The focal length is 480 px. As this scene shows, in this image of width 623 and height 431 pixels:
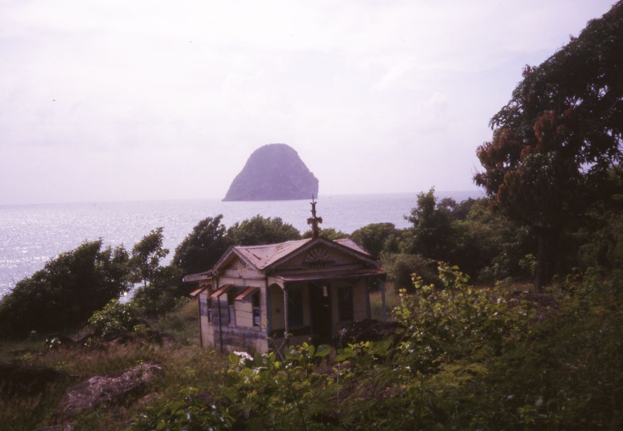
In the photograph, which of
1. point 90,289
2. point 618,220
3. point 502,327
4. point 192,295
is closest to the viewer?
point 502,327

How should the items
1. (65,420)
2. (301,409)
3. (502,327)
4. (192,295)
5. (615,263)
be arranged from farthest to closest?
(192,295) → (615,263) → (65,420) → (502,327) → (301,409)

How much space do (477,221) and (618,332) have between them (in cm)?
4127

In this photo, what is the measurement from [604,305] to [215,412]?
3644 millimetres

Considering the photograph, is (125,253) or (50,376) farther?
(125,253)

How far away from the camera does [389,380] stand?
12.0ft

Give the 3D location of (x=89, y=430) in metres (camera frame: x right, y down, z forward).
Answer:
(-3.27, 3.17, 7.04)

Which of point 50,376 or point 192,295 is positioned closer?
point 50,376

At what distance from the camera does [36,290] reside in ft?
103

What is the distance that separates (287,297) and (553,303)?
503 inches

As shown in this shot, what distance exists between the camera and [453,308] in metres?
6.27

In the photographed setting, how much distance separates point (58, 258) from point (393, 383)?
1373 inches

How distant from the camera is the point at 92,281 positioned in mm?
34250

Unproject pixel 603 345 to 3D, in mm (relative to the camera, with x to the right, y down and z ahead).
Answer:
(1937, 864, 3176)

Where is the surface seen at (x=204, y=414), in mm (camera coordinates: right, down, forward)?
(-772, 1431, 3447)

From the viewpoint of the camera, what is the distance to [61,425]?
748cm

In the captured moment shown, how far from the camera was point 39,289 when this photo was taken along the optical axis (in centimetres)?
3167

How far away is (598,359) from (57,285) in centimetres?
3530

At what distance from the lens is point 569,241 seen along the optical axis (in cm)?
3120

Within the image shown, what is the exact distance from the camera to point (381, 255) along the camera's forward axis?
41.3m

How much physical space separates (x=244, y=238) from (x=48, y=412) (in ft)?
133

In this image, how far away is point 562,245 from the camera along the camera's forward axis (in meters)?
31.2

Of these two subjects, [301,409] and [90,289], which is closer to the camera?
[301,409]
